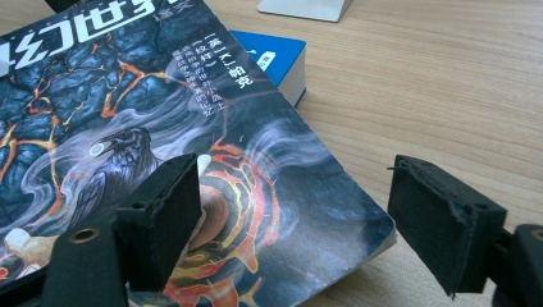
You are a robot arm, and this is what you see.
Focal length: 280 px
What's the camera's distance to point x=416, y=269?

13 centimeters

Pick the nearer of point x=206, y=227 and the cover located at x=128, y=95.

point x=206, y=227

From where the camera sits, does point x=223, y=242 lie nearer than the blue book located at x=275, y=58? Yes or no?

yes

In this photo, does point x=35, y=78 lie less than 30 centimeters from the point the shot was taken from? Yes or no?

yes

